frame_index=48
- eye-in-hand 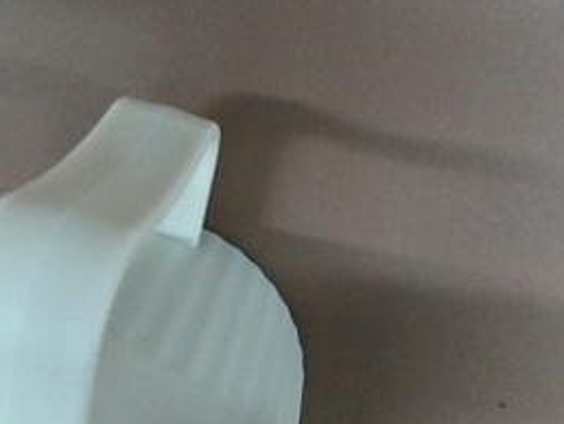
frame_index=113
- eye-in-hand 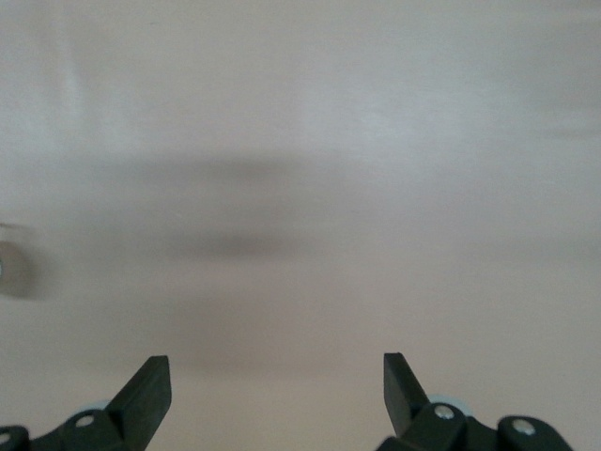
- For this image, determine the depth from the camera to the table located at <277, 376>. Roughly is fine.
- Approximately 55 centimetres
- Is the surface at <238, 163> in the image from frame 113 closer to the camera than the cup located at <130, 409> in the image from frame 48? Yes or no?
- No
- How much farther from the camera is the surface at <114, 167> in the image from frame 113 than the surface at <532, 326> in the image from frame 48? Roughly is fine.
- 29 centimetres
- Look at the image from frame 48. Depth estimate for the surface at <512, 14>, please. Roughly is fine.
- Approximately 17 centimetres
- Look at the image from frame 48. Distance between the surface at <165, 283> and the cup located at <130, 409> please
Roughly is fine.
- Approximately 4 centimetres
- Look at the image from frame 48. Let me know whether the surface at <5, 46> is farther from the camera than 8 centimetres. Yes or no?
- Yes
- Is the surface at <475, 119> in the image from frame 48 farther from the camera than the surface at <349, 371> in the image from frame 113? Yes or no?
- No
